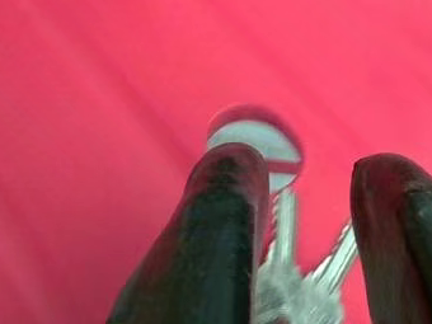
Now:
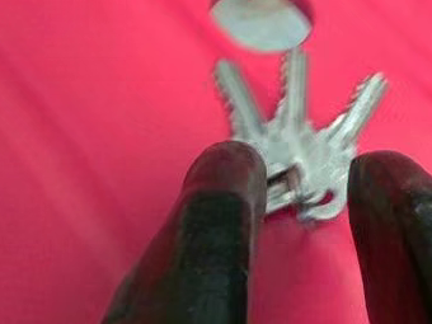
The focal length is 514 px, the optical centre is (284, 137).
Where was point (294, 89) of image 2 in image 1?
[283, 232]
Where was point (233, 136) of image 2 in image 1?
hidden
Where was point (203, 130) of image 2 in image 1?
hidden
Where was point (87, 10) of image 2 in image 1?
[89, 150]
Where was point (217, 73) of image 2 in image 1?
hidden
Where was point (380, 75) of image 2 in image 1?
hidden
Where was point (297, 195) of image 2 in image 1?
out of view
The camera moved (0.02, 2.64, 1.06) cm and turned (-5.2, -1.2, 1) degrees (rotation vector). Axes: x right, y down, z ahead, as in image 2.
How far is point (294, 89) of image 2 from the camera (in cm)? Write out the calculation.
Match in image 1: (283, 232)
Lens distortion: small
Without the rotation = (283, 232) rotated by (5.2, 1.2, -1) degrees = (295, 184)
Shift in y = 184 - 89 = 95 px
Pixels from centre = 184 - 137 = 47 px
Depth = (focal length * move down - pixels from centre * move ahead) / shift = (514 * 2.64 - 47 * 1.06) / 95 = (1356.96 - 49.82) / 95 = 1307.14 / 95 = 13.8 cm
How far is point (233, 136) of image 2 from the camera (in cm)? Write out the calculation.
Match in image 1: hidden, so can't triangulate
Depth ~ 12.9 cm
